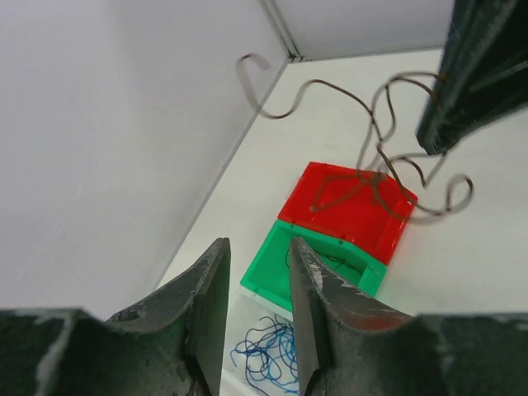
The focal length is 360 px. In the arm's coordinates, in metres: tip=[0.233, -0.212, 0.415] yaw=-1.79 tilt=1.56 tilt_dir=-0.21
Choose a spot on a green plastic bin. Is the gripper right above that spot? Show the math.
Green plastic bin: at (354, 264)
Going straight down, the gripper lands at: (432, 394)
Error right in the image ≈ -0.059 m
Error up in the image ≈ 0.176 m
Image right, in the arm's axes = (cos(yaw), sin(yaw)) = (cos(-1.79), sin(-1.79)) = (-0.217, -0.976)
Image up, in the arm's axes = (-sin(yaw), cos(yaw)) = (0.976, -0.217)
Move = error right × image right + error up × image up = -0.059 × (-0.217, -0.976) + 0.176 × (0.976, -0.217) = (0.185, 0.019) m
Goal = tip + move = (0.233, -0.212) + (0.185, 0.019) = (0.418, -0.193) m
Length of the move = √(0.185² + 0.019²) = 0.186 m
Lined up (within 0.02 m)? 0.186 ≥ 0.02, so no
